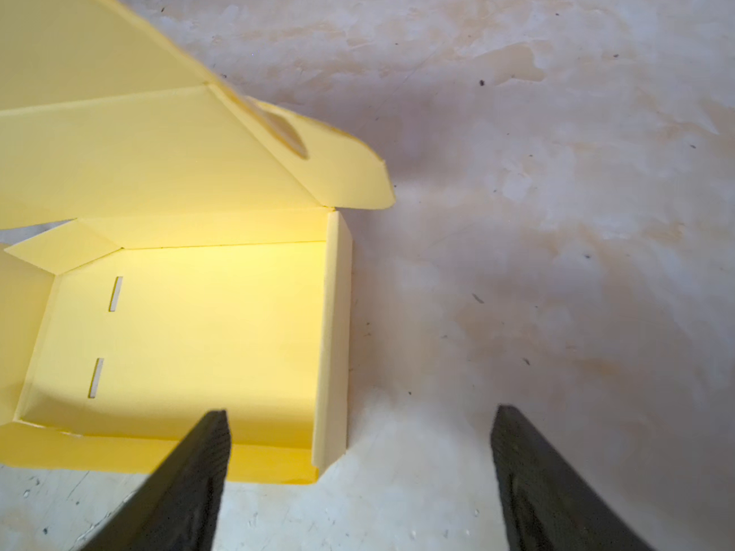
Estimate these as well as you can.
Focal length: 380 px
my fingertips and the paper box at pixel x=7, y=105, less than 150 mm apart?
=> yep
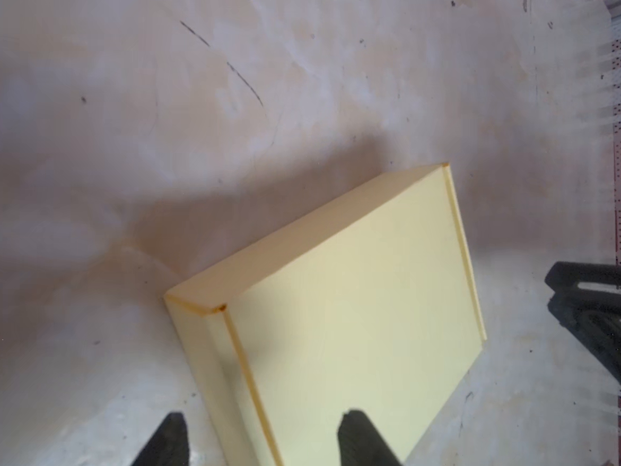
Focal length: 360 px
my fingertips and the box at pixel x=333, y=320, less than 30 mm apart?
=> nope
